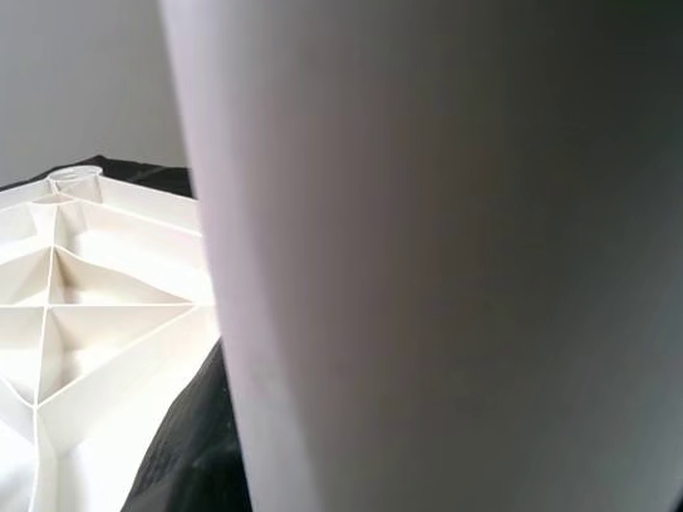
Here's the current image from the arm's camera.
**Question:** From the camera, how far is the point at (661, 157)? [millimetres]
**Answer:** 46 mm

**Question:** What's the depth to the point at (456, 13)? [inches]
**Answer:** 1.6 in

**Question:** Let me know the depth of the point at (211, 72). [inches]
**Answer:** 2.1 in

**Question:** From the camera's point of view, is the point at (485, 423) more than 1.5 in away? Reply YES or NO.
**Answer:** YES

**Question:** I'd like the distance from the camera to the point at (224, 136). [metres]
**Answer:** 0.055 m

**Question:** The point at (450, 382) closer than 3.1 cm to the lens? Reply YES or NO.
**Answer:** NO

